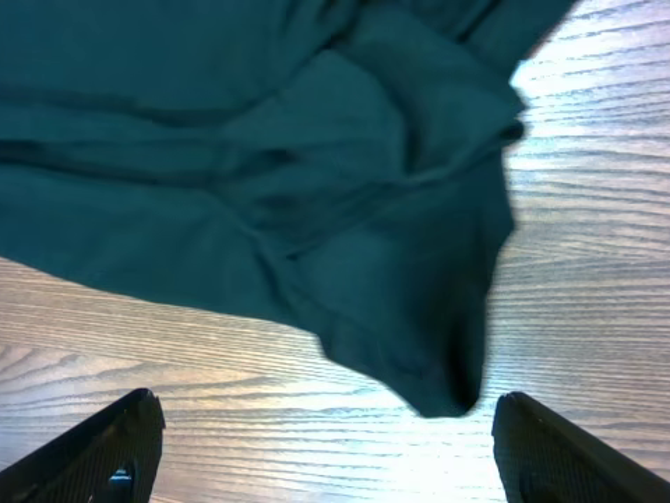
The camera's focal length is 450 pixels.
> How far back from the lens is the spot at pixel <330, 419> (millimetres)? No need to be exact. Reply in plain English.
Estimated at 318 millimetres.
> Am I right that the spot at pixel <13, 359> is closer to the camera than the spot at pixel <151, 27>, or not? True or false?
False.
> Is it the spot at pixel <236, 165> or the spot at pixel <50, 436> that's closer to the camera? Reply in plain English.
The spot at pixel <236, 165> is the nearer one.
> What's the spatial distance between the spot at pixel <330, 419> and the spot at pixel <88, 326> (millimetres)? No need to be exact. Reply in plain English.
Roughly 216 millimetres.
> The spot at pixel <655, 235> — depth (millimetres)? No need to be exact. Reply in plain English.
The spot at pixel <655, 235> sits about 240 millimetres away.
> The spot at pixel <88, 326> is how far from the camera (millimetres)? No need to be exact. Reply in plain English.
372 millimetres from the camera.
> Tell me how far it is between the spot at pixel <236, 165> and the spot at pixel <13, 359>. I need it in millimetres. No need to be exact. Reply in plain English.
I get 302 millimetres.
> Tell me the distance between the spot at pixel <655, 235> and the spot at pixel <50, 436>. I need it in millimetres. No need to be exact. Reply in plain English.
Just about 496 millimetres.
